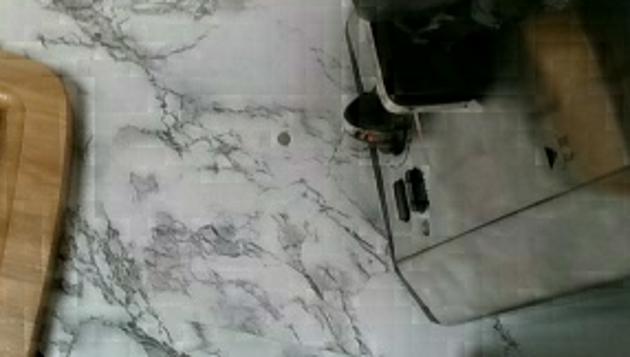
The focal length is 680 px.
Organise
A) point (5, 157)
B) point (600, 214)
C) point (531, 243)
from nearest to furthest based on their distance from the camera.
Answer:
point (600, 214)
point (531, 243)
point (5, 157)

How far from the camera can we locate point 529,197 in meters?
0.178

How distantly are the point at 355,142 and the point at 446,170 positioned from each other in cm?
9.5

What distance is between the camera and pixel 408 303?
0.974ft

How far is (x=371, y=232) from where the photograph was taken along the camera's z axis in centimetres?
30.2

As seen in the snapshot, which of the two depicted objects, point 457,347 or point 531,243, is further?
point 457,347

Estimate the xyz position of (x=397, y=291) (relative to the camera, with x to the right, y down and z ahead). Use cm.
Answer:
(3.6, 4.9, 29.7)

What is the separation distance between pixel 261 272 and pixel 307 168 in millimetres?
50

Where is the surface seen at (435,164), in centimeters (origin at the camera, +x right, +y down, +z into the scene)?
(4.0, -0.5, 22.8)

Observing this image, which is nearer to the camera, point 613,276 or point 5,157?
point 613,276

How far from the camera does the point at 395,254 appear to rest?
26.9cm

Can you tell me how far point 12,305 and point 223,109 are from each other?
11.7 centimetres

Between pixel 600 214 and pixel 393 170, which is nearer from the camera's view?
pixel 600 214

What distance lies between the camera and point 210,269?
283 millimetres

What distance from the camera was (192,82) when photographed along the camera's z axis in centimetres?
30.2

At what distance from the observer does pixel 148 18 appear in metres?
0.305

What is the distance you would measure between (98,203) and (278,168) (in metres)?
0.077

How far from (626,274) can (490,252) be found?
0.045m

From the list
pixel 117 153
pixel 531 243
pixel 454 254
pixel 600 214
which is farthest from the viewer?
pixel 117 153

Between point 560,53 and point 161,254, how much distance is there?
0.180m

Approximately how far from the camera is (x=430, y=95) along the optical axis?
7.52 inches

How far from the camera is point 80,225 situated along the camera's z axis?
10.87 inches

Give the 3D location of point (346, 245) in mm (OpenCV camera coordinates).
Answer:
(14, 29, 298)
